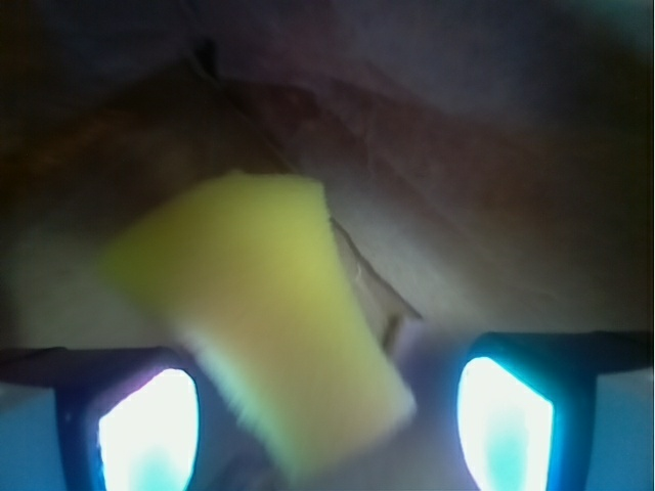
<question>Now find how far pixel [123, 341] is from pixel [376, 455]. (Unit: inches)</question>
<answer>about 2.8 in</answer>
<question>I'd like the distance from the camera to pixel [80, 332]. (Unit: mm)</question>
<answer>about 83 mm</answer>
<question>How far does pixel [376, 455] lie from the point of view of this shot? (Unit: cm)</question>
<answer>about 8.6 cm</answer>
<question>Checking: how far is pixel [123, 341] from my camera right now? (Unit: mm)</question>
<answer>about 84 mm</answer>
